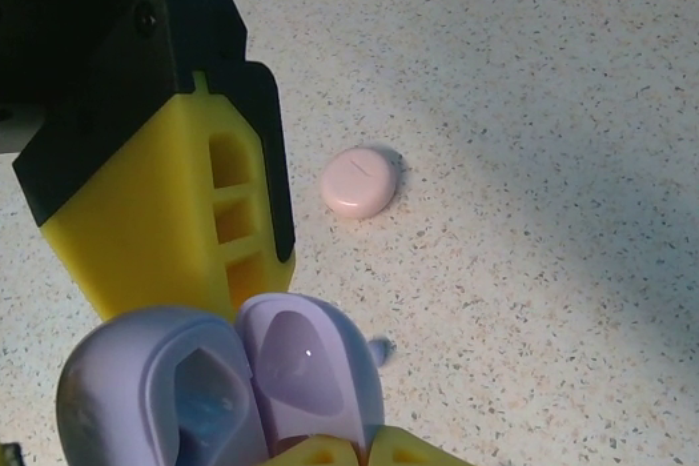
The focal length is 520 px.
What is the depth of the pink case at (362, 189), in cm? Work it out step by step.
Real size: about 4.9 cm
Endpoints: (362, 145), (362, 219)
Size in pixels = 219 - 145 = 74 px
Distance = focal length * real size / size in pixels = 520 * 4.9 / 74 = 34.4 cm
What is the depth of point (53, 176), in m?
0.109
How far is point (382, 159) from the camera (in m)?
0.332
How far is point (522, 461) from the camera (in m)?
0.258
